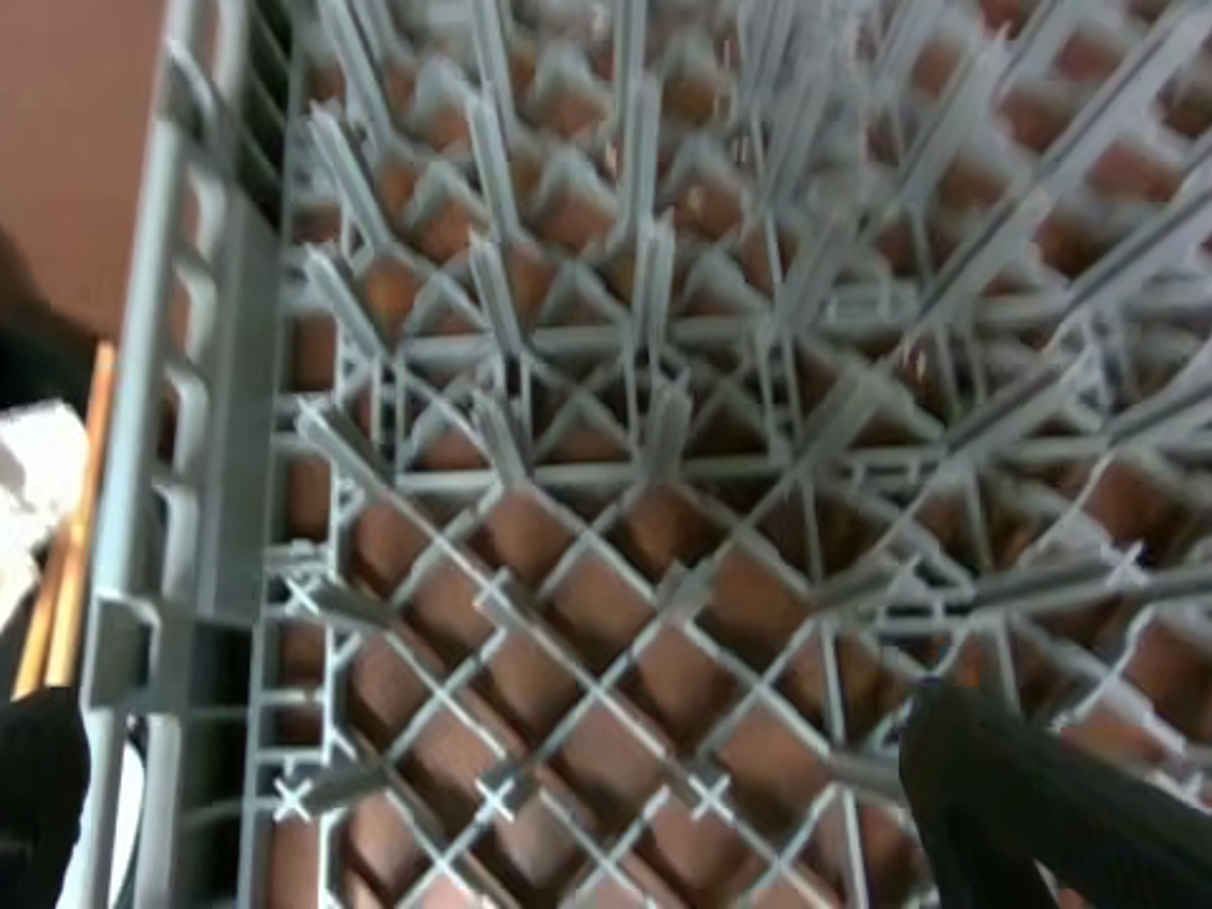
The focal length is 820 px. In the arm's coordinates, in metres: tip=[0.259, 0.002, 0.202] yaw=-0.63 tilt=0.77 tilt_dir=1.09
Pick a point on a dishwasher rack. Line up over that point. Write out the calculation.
Dishwasher rack: pixel (700, 506)
Going straight down, the gripper lands at: (573, 739)
Error right in the image ~ 0.049 m
Error up in the image ~ 0.080 m
Image right, in the arm's axes = (cos(yaw), sin(yaw)) = (cos(-0.63), sin(-0.63)) = (0.808, -0.589)
Image up, in the arm's axes = (-sin(yaw), cos(yaw)) = (0.589, 0.808)
Move = error right * image right + error up * image up = 0.049 * (0.808, -0.589) + 0.080 * (0.589, 0.808) = (0.087, 0.036) m
New position = tip + move = (0.259, 0.002) + (0.087, 0.036) = (0.346, 0.038) m
Distance to move = sqrt(0.087**2 + 0.036**2) = 0.094 m
Already lined up (within 0.02 m)? 0.094 >= 0.02, so no
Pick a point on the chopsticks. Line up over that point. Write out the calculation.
Chopsticks: pixel (69, 546)
Going straight down, the gripper lands at: (573, 739)
Error right in the image ~ -0.198 m
Error up in the image ~ 0.071 m
Image right, in the arm's axes = (cos(yaw), sin(yaw)) = (cos(-0.63), sin(-0.63)) = (0.808, -0.589)
Image up, in the arm's axes = (-sin(yaw), cos(yaw)) = (0.589, 0.808)
Move = error right * image right + error up * image up = -0.198 * (0.808, -0.589) + 0.071 * (0.589, 0.808) = (-0.118, 0.174) m
New position = tip + move = (0.259, 0.002) + (-0.118, 0.174) = (0.141, 0.176) m
Distance to move = sqrt((-0.118)**2 + 0.174**2) = 0.210 m
Already lined up (within 0.02 m)? 0.210 >= 0.02, so no
